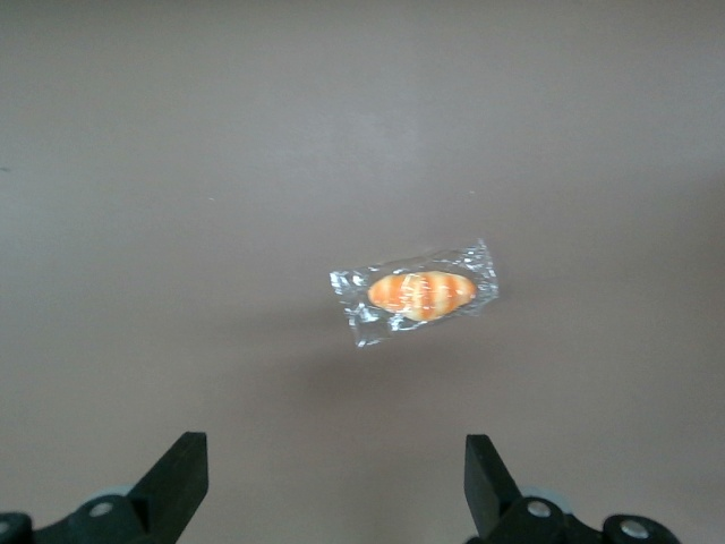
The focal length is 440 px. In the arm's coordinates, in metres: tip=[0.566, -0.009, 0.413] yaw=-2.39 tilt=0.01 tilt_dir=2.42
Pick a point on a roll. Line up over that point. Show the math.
Roll: pixel (420, 292)
Spot straight below the gripper: (353, 262)
Error right in the picture ≈ 0.083 m
Error up in the picture ≈ -0.036 m
Picture right, in the arm's axes = (cos(yaw), sin(yaw)) = (cos(-2.39), sin(-2.39)) = (-0.731, -0.683)
Picture up, in the arm's axes = (-sin(yaw), cos(yaw)) = (0.683, -0.731)
Move = error right × picture right + error up × picture up = 0.083 × (-0.731, -0.683) + (-0.036) × (0.683, -0.731) = (-0.085, -0.030) m
Goal = tip + move = (0.566, -0.009) + (-0.085, -0.030) = (0.481, -0.039) m
Distance to move = √((-0.085)² + (-0.030)²) = 0.090 m
Lined up already (within 0.02 m)? 0.090 ≥ 0.02, so no
